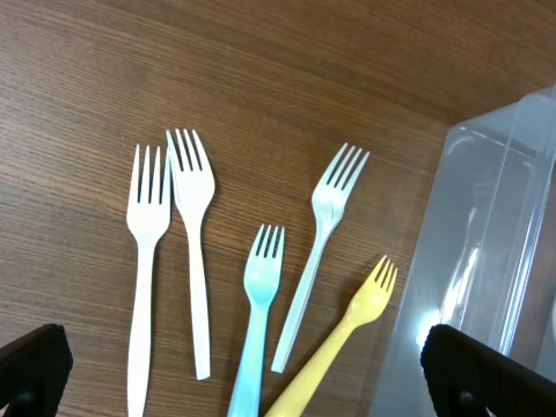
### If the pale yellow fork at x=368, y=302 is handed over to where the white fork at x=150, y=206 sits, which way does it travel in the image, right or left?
left

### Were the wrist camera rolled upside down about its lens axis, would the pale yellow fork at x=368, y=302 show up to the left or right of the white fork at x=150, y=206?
left

